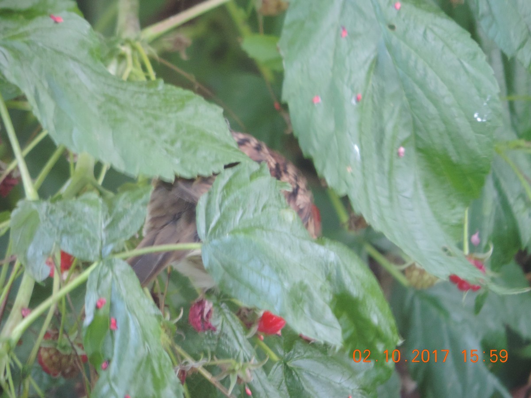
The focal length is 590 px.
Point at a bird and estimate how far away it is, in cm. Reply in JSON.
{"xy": [183, 207], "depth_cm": 32.0}
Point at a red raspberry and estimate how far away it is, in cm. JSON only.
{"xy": [464, 283], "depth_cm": 35.2}
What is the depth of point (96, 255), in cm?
22.7
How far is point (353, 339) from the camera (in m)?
0.266
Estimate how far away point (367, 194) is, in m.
0.302
